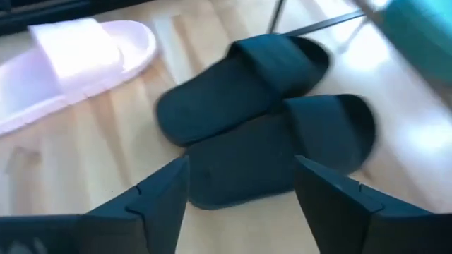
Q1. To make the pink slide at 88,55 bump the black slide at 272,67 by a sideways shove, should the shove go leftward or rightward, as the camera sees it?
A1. rightward

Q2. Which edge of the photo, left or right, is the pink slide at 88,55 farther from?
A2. right

